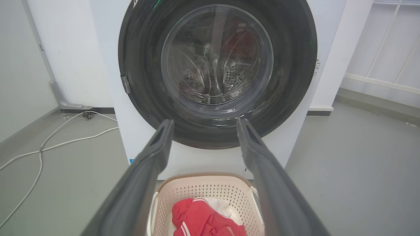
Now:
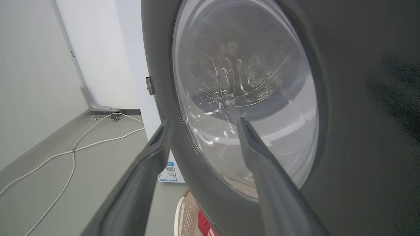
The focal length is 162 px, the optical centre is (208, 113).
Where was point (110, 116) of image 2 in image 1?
[82, 115]
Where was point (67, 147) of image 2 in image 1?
[33, 147]
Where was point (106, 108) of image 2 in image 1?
[77, 106]
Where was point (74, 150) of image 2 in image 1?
[42, 150]
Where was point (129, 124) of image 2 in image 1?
[102, 123]
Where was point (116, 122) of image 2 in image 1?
[89, 121]
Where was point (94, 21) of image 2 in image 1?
[67, 15]
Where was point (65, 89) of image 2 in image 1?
[32, 85]
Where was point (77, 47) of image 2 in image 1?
[47, 41]
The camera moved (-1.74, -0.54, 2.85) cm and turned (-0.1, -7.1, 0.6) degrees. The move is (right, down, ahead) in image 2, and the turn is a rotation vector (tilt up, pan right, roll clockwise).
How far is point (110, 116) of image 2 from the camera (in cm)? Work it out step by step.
Same point in image 1: (82, 115)
Lens distortion: small
With the camera's turn undone = (82, 115) rotated by (0.1, 7.1, -0.6) degrees = (112, 116)
Disparity in x = 112 - 110 = 2 px, too small to triangulate
Estimated depth ~ 118.5 cm
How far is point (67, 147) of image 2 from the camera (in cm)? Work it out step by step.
Same point in image 1: (33, 147)
Lens distortion: too large to triangulate
Estimated depth ~ 91.3 cm
